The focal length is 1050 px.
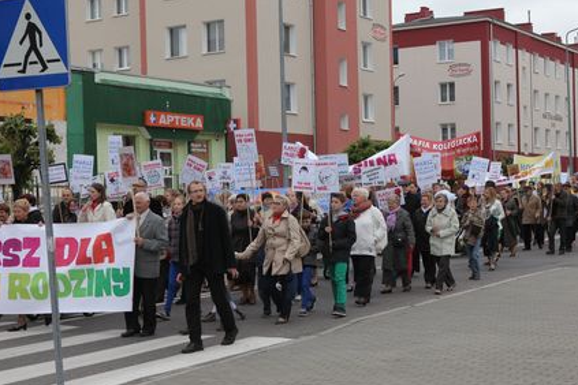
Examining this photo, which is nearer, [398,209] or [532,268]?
[398,209]

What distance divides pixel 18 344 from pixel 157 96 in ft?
97.8

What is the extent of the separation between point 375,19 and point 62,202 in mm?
38726

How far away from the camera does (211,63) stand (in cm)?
4729

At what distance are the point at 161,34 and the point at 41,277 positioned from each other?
36.6 m

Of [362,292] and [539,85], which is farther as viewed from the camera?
[539,85]

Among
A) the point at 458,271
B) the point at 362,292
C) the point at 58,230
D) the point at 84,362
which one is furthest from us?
the point at 458,271

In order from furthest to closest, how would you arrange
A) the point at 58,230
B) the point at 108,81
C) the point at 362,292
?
the point at 108,81
the point at 362,292
the point at 58,230

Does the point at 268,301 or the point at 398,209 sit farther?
the point at 398,209

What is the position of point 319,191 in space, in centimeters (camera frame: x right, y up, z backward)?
(51, 1, -1774)

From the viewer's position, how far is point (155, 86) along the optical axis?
136 ft

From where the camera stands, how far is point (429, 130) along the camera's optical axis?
69.1 m

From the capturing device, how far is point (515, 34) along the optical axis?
72.4 metres

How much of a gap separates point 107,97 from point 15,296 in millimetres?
26425

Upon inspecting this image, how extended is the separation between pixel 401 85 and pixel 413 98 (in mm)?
1239

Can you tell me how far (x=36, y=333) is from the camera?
13198 mm

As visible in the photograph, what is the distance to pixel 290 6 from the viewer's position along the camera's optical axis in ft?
158

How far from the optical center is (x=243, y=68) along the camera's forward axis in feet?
152

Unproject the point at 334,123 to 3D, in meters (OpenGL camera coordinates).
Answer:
(2.12, 3.24, -49.70)

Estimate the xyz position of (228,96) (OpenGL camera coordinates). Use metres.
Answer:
(-2.61, 4.18, -45.97)

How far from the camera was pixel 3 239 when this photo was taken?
13786 mm

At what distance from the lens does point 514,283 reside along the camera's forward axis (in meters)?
17.8

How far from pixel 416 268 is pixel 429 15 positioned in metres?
55.0
